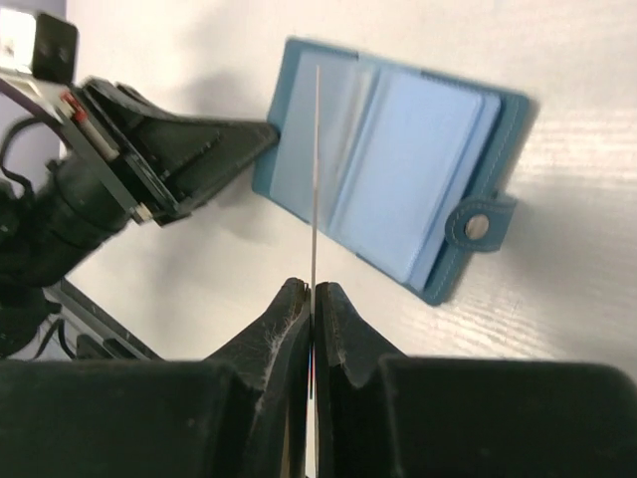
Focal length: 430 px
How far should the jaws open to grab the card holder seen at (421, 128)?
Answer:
4.1 inches.
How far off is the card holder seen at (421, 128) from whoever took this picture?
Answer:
8.6 inches.
